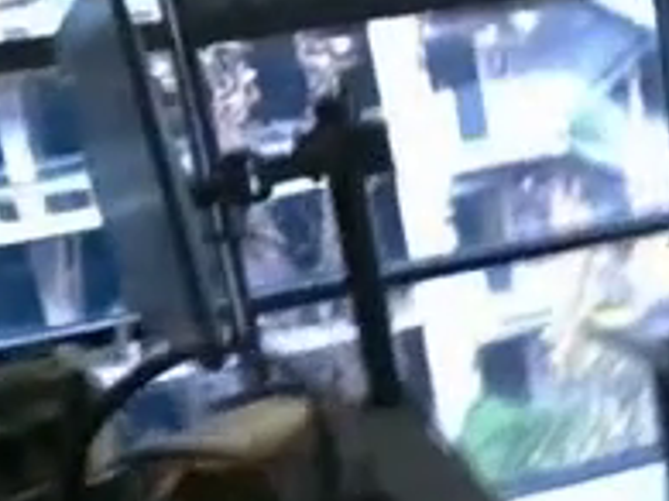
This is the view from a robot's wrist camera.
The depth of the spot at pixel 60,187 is 3671 millimetres.
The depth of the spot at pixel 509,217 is 3743 millimetres.
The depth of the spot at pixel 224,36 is 3660 millimetres.
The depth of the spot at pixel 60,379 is 562 millimetres.
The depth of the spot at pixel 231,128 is 3683 millimetres.
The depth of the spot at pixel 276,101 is 3685 millimetres.
